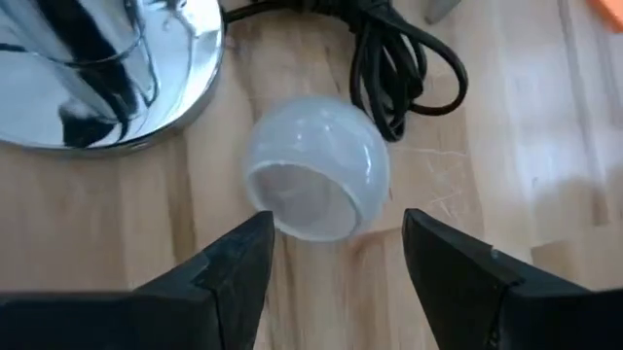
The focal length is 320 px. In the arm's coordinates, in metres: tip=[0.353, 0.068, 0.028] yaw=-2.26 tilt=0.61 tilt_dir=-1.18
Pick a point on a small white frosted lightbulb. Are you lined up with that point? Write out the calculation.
Small white frosted lightbulb: pixel (316, 180)
Spot straight below the gripper: (329, 228)
Offset right in the image ≈ -0.008 m
Offset up in the image ≈ 0.016 m
Image right, in the arm's axes = (cos(yaw), sin(yaw)) = (cos(-2.26), sin(-2.26)) = (-0.636, -0.772)
Image up, in the arm's axes = (-sin(yaw), cos(yaw)) = (0.772, -0.636)
Move = offset right × image right + offset up × image up = -0.008 × (-0.636, -0.772) + 0.016 × (0.772, -0.636) = (0.017, -0.004) m
Target = tip + move = (0.353, 0.068) + (0.017, -0.004) = (0.370, 0.064) m
Length of the move = √(0.017² + (-0.004)²) = 0.017 m
Lined up (within 0.02 m)? 0.017 < 0.02, so yes
